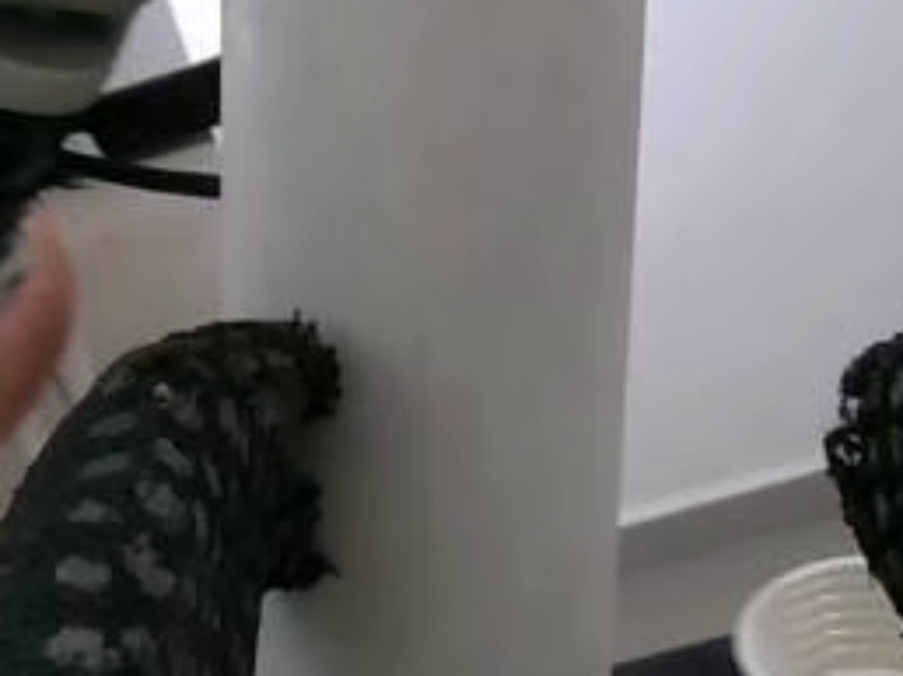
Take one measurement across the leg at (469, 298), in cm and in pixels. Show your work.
Actual span ~ 3.3 cm
Opposite edges: (225, 292), (628, 302)
Apparent span = sqrt((628 - 225)**2 + (302 - 292)**2) = 403 px
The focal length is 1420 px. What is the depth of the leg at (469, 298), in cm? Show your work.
Distance from the camera = focal length * actual span / apparent span = 1420 * 3.3 / 403 = 11.6 cm
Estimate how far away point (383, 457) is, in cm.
10.5
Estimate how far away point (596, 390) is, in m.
0.12
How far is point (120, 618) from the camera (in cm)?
6.7
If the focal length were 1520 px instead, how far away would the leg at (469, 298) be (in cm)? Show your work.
Distance from the camera = focal length * actual span / apparent span = 1520 * 3.3 / 403 = 12.4 cm
